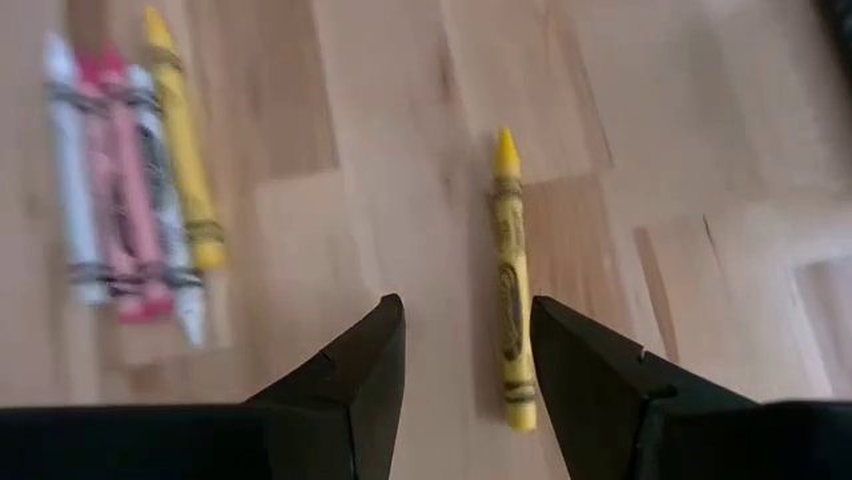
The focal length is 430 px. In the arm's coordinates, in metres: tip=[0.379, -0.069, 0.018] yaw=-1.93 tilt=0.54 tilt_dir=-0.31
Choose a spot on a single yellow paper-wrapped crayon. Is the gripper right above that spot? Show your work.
Single yellow paper-wrapped crayon: at (509, 272)
Going straight down, the gripper lands at: (470, 314)
Gap right in the picture ≈ 0.011 m
Gap up in the picture ≈ 0.013 m
Picture right, in the arm's axes = (cos(yaw), sin(yaw)) = (cos(-1.93), sin(-1.93)) = (-0.352, -0.936)
Picture up, in the arm's axes = (-sin(yaw), cos(yaw)) = (0.936, -0.352)
Move = gap right · picture right + gap up · picture up = 0.011 · (-0.352, -0.936) + 0.013 · (0.936, -0.352) = (0.008, -0.015) m
New position = tip + move = (0.379, -0.069) + (0.008, -0.015) = (0.387, -0.084) m
Length of the move = √(0.008² + (-0.015)²) = 0.017 m
Lined up (within 0.02 m)? 0.017 < 0.02, so yes
